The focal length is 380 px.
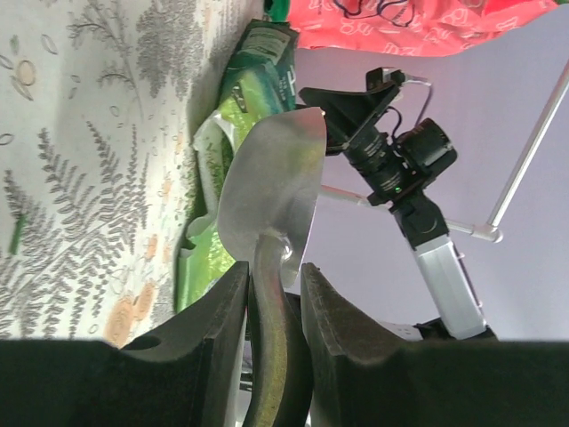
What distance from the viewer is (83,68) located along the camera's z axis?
5.60 inches

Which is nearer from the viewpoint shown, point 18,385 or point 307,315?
point 18,385

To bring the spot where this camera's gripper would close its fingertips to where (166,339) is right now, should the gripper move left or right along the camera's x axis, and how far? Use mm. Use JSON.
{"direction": "left", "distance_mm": 19}

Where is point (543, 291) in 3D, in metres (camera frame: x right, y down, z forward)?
(0.643, 0.193, 0.942)

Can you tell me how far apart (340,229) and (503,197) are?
0.358m

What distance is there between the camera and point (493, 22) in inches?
27.17

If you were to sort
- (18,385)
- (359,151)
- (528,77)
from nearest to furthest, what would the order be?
1. (18,385)
2. (359,151)
3. (528,77)

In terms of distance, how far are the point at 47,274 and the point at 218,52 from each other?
25.8 cm

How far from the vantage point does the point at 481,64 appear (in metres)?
0.858

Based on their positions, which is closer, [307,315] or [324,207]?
[307,315]

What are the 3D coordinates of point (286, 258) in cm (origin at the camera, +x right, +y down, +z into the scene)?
(0.1, 1.7, 14.8)

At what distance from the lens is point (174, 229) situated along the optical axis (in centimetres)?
30.4

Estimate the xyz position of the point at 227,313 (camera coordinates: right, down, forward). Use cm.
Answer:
(-1.4, 2.4, 9.0)

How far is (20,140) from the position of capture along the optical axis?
0.381 ft

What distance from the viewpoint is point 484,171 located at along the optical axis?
0.892 m

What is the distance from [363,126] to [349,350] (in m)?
0.422

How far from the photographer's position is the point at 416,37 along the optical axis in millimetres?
766

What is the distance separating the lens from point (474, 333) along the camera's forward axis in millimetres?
587

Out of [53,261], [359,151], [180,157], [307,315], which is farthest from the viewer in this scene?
[359,151]

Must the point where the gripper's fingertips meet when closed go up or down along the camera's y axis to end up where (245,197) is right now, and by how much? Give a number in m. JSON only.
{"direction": "up", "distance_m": 0.027}

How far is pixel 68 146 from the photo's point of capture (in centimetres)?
14.2

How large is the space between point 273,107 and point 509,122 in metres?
0.735

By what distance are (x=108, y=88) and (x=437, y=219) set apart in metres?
0.476

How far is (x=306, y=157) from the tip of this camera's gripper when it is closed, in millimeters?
47

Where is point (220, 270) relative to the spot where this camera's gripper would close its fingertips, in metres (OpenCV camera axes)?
(-0.064, 0.041, 0.258)

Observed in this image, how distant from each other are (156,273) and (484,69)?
34.55 inches

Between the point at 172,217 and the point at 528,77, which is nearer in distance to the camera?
the point at 172,217
